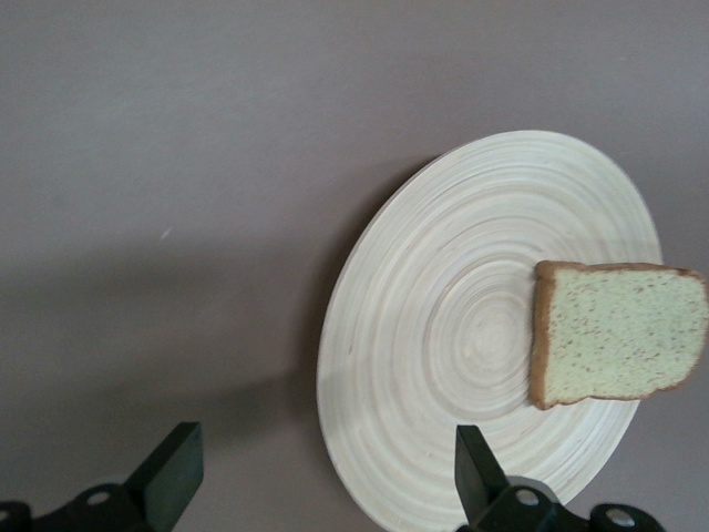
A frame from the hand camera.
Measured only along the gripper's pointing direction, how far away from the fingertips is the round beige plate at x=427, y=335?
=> Approx. 13.6 centimeters.
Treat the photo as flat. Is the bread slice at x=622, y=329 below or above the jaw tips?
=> Above.
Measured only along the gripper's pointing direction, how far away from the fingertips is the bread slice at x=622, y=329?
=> Approx. 16.6 centimeters.
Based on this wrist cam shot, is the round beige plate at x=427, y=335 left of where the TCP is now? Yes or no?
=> No.
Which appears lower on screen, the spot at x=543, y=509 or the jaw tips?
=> The spot at x=543, y=509.
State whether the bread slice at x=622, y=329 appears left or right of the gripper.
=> Right.
